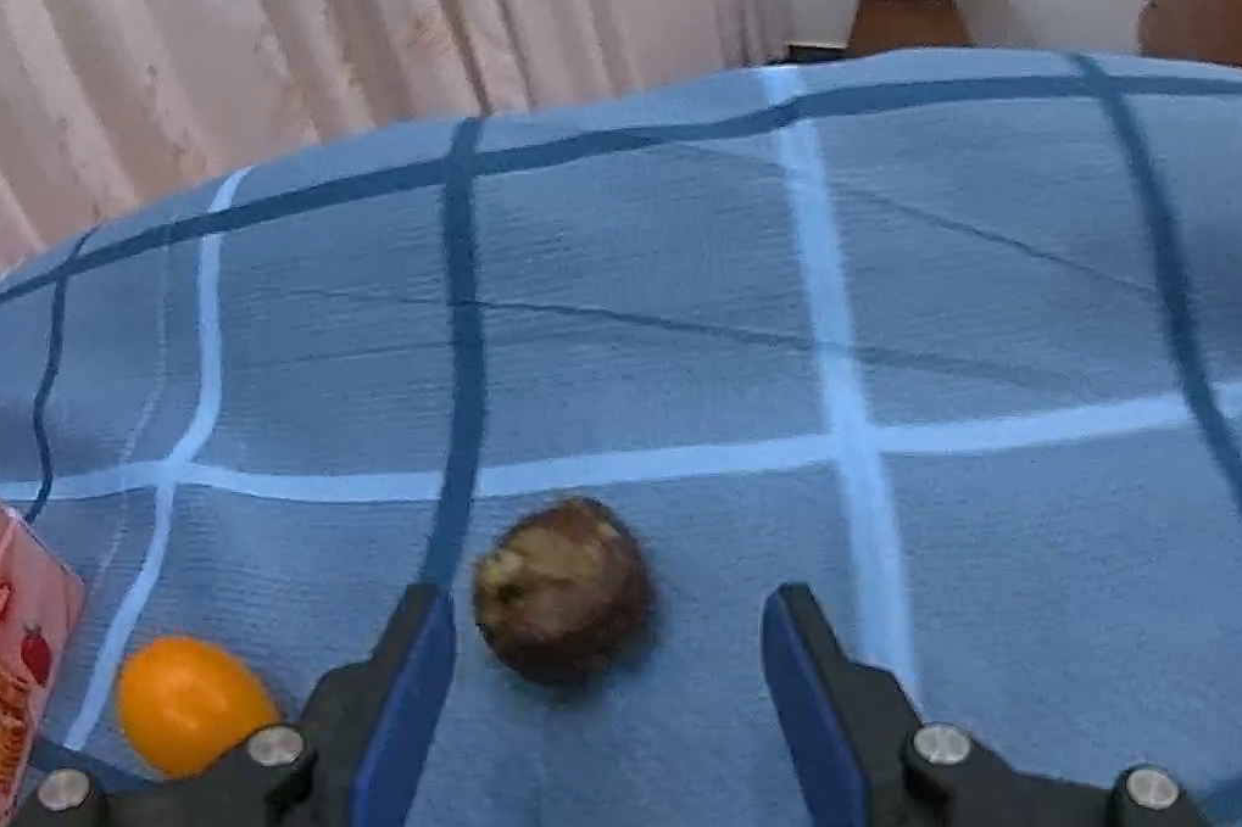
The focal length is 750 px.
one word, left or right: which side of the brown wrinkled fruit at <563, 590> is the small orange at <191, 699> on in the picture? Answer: left
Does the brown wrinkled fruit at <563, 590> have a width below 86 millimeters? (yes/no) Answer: Yes.
